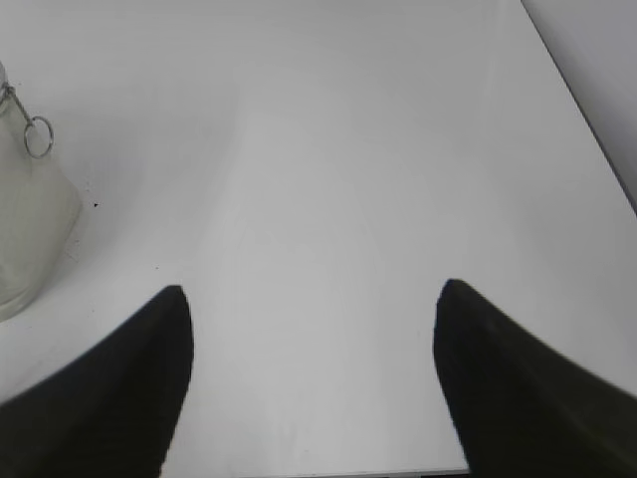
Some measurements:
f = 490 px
(1) Need depth of the surface at (492, 81) from the camera.
1: 74.0 centimetres
2: 50.5 centimetres
Solution: 2
(2) Along the viewing direction, how far away is the surface at (266, 359)?
1: 33.3 centimetres
2: 55.9 centimetres
Solution: 1
(3) What's the camera's distance to the surface at (221, 139)?
1: 88.7 centimetres
2: 45.9 centimetres
3: 23.7 centimetres
4: 171.6 centimetres
Solution: 2
(4) camera to the surface at (162, 213) distance pls
1: 20.4 centimetres
2: 40.8 centimetres
Solution: 2
(5) The surface at (167, 262) is how far from the camera?
1: 38.0 centimetres
2: 18.3 centimetres
Solution: 1
